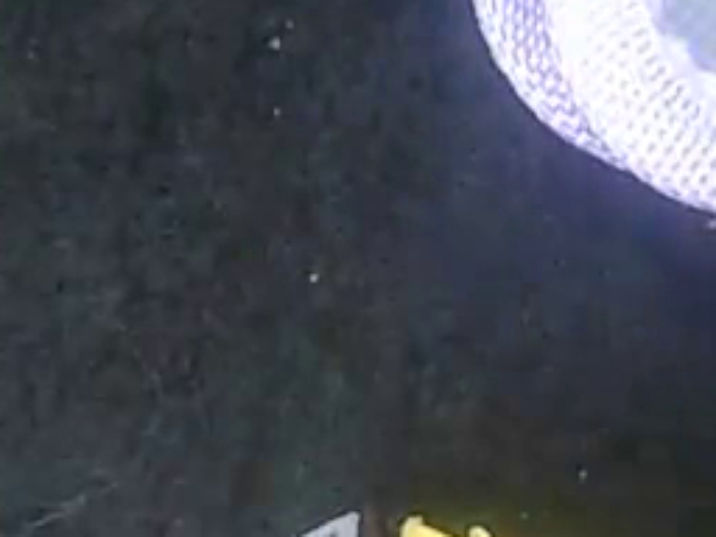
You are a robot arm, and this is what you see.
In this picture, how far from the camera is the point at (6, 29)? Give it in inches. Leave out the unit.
5.9
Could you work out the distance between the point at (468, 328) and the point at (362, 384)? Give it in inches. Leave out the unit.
0.5
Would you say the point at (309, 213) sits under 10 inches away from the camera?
yes
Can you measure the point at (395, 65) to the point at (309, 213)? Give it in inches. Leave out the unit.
0.8
